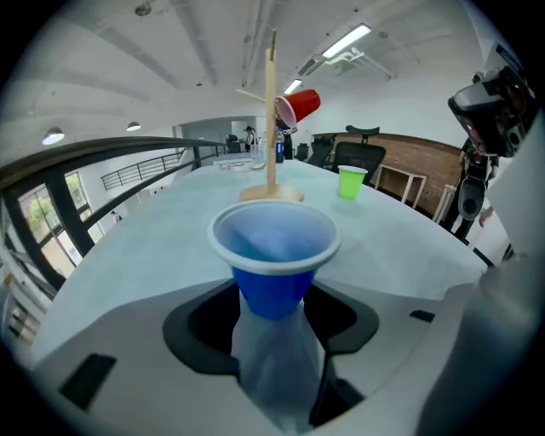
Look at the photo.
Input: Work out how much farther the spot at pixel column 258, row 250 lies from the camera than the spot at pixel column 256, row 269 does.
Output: 5 centimetres
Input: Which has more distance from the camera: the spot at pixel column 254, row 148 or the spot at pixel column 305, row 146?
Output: the spot at pixel column 305, row 146
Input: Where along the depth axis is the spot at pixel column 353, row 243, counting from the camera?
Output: 17 centimetres
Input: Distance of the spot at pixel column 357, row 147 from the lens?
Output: 110 centimetres
